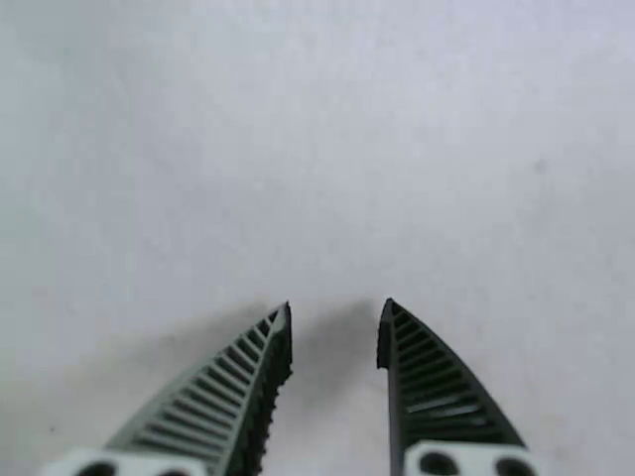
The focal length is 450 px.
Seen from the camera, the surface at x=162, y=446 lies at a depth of 0.082 m.
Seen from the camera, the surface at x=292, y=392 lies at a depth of 0.130 m.
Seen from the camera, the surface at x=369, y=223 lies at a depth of 0.134 m.
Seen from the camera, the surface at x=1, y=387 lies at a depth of 0.123 m.
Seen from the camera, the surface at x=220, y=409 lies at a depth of 0.091 m.
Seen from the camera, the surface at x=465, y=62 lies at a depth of 0.141 m.
